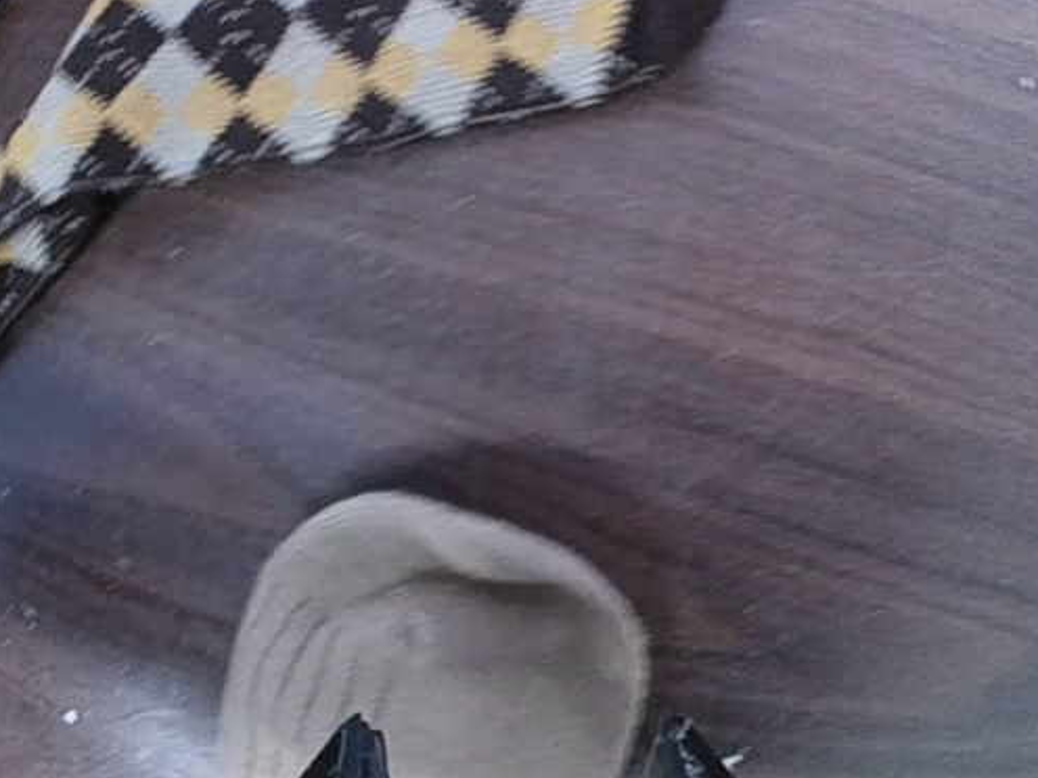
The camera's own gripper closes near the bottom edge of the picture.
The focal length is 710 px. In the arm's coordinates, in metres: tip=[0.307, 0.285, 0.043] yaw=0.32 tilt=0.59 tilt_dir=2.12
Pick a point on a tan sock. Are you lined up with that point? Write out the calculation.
Tan sock: pixel (434, 620)
Spot straight below the gripper: (537, 699)
Error right in the image ~ -0.018 m
Error up in the image ~ 0.015 m
Image right, in the arm's axes = (cos(yaw), sin(yaw)) = (cos(0.32), sin(0.32)) = (0.949, 0.315)
Image up, in the arm's axes = (-sin(yaw), cos(yaw)) = (-0.315, 0.949)
Move = error right * image right + error up * image up = -0.018 * (0.949, 0.315) + 0.015 * (-0.315, 0.949) = (-0.022, 0.009) m
Target = tip + move = (0.307, 0.285) + (-0.022, 0.009) = (0.285, 0.294) m
Length of the move = sqrt((-0.022)**2 + 0.009**2) = 0.024 m
Lined up (within 0.02 m)? 0.024 >= 0.02, so no
